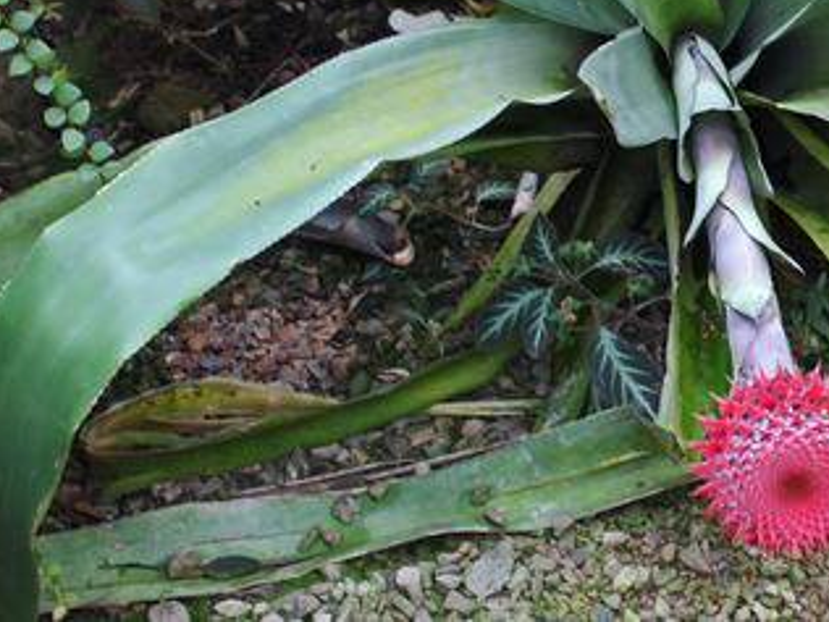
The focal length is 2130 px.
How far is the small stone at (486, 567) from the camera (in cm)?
177.0
